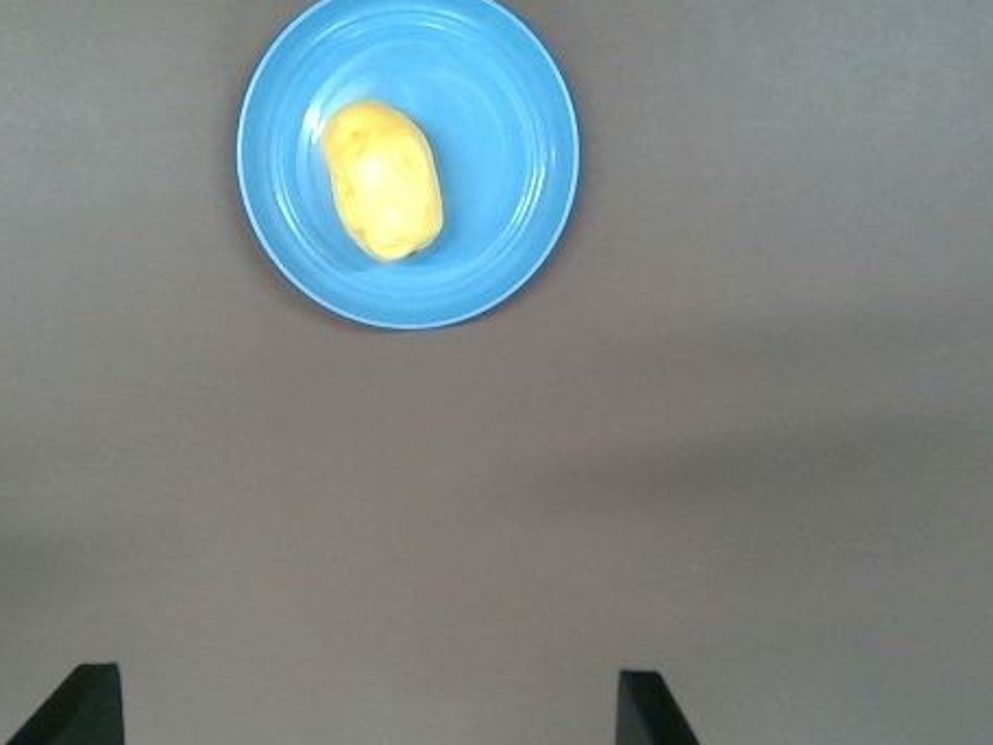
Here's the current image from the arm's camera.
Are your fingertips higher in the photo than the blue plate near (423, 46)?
no
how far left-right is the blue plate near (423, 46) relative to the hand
right: 9 mm
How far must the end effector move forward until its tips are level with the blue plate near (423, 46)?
356 mm
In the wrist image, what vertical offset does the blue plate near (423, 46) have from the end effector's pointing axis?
up: 217 mm
